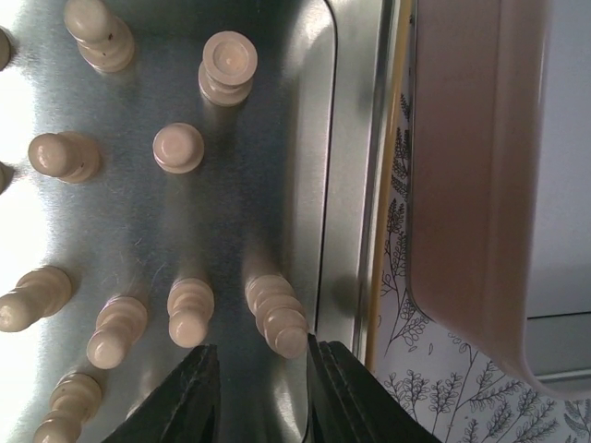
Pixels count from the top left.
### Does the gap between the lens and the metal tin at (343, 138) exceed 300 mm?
no

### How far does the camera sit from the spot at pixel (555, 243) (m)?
Approximately 0.173 m.

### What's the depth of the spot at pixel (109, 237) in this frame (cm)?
Depth: 12.8 cm.

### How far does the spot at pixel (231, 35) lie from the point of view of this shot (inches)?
3.9 in or so.

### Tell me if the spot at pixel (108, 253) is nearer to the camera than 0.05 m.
no

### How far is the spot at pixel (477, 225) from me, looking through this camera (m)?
Looks like 0.117 m.

